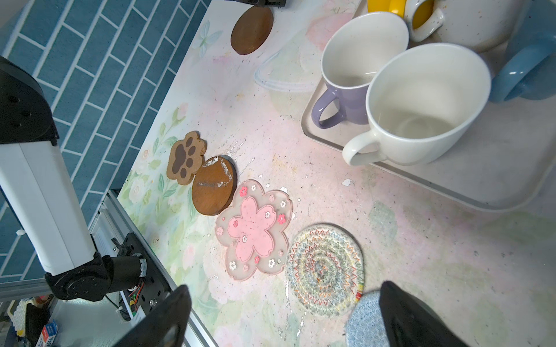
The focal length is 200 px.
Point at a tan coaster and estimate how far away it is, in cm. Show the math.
Position in the image: (186, 159)
Edge pixels: (174, 179), (198, 134)
Size in the image = sqrt((198 - 174)^2 + (179 - 134)^2) = 51 px
Actual size: about 11.1 cm
Distance from the camera = focal length * actual size / size in the image = 200 * 11.1 / 51 = 43.5 cm
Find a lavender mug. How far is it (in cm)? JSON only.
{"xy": [371, 39], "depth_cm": 23.1}
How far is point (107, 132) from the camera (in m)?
0.542
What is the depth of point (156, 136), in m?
0.539
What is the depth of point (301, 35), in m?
0.374
